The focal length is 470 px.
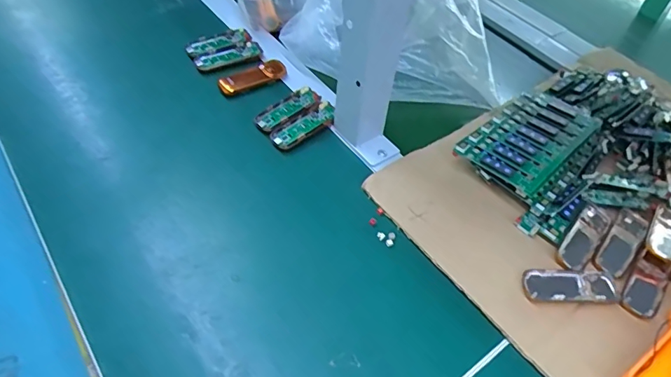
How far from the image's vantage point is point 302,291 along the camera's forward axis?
0.397m

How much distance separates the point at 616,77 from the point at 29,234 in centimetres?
120.3

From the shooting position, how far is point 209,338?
0.364 metres

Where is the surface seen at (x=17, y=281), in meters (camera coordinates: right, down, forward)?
(-0.744, 0.217, 1.088)

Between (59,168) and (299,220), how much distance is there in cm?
24.3

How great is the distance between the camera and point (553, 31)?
66.8 centimetres

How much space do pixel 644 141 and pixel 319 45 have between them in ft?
1.234

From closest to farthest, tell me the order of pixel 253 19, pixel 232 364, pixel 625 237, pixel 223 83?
pixel 232 364 < pixel 625 237 < pixel 223 83 < pixel 253 19

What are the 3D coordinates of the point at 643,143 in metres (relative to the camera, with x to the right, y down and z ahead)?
(0.335, -0.049, 0.507)

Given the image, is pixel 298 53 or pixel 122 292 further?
pixel 298 53

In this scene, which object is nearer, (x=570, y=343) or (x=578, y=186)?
(x=570, y=343)

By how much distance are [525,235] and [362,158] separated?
17.6cm

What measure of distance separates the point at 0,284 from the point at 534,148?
117.0 cm

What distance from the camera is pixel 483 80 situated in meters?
0.580

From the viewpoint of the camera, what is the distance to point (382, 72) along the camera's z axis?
440mm

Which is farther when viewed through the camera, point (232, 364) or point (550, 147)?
point (550, 147)

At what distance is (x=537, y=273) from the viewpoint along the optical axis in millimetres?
406

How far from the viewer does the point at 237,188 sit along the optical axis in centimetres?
45.8

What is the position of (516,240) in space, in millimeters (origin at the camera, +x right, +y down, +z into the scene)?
(168, 48, 431)

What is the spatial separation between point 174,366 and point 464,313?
23.4 centimetres

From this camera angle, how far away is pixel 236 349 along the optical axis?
359 millimetres

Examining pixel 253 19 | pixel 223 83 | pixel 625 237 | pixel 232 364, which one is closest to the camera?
pixel 232 364

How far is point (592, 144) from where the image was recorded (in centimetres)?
50.4
